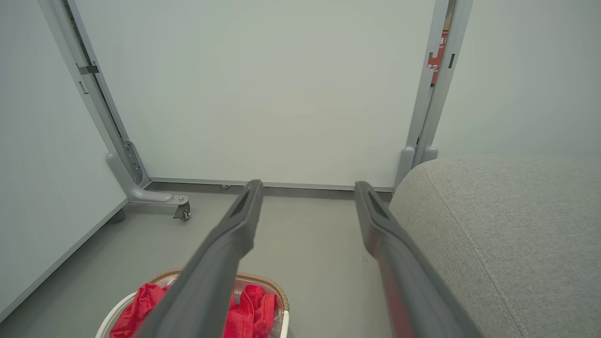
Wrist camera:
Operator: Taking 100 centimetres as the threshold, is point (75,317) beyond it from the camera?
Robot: No
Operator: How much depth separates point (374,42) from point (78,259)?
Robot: Around 9.1 centimetres
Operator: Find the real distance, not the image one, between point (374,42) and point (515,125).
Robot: Around 47.9 centimetres
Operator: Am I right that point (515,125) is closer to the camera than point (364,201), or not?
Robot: No
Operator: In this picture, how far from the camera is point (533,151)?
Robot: Around 67.2 centimetres
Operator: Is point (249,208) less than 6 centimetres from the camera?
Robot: No
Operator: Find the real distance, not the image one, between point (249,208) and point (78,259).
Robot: Around 91.4 centimetres
